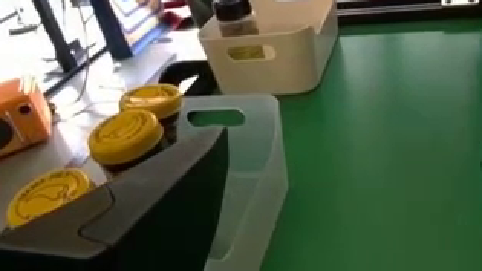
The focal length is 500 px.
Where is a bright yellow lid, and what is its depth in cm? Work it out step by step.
Pixel: (156, 98)
Opposite edges: (120, 101), (181, 101)
Size in pixels = 181 - 120 = 61 px
Actual size ~ 5.0 cm
Depth = focal length * actual size / size in pixels = 500 * 5.0 / 61 = 41.0 cm
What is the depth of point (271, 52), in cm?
55.0
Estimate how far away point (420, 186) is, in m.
0.408
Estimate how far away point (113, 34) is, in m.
2.927
